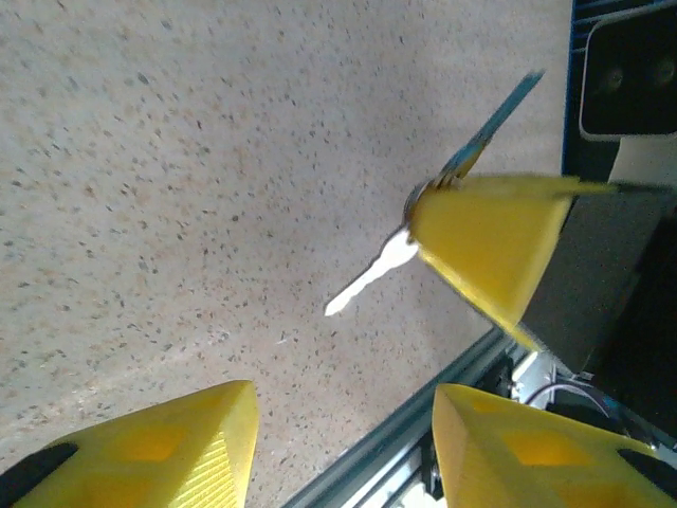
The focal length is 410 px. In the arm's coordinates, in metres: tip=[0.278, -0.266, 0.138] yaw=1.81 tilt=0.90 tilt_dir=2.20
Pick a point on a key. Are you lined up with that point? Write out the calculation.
Key: pixel (398, 249)
Where the gripper would land, going straight down: (123, 300)
Error right in the picture ≈ 0.039 m
Error up in the picture ≈ 0.030 m
Picture right, in the arm's axes = (cos(yaw), sin(yaw)) = (cos(1.81), sin(1.81)) = (-0.237, 0.972)
Picture up, in the arm's axes = (-sin(yaw), cos(yaw)) = (-0.972, -0.237)
Move = error right · picture right + error up · picture up = 0.039 · (-0.237, 0.972) + 0.030 · (-0.972, -0.237) = (-0.038, 0.031) m
Target = tip + move = (0.278, -0.266) + (-0.038, 0.031) = (0.240, -0.235) m
Length of the move = √((-0.038)² + 0.031²) = 0.049 m
Lined up (within 0.02 m)? 0.049 ≥ 0.02, so no
